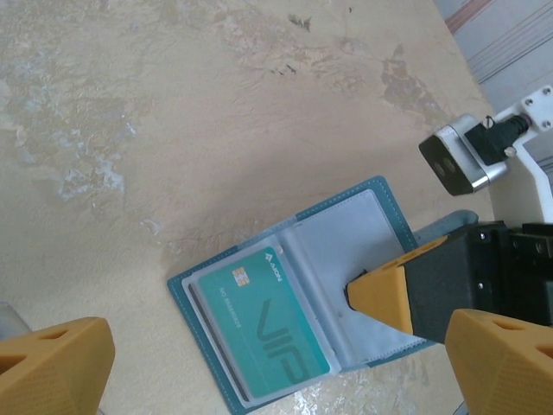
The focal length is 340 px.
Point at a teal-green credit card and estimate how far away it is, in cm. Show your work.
Position in the image: (257, 316)
Edges: (232, 264), (288, 386)
Size in the image = sqrt((288 - 232)^2 + (386 - 264)^2) = 134 px
Physical size: about 8.4 cm
Depth = focal length * physical size / size in the image = 340 * 8.4 / 134 = 21.3 cm
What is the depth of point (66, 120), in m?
0.239
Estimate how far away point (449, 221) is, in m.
0.199
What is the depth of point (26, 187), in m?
0.215
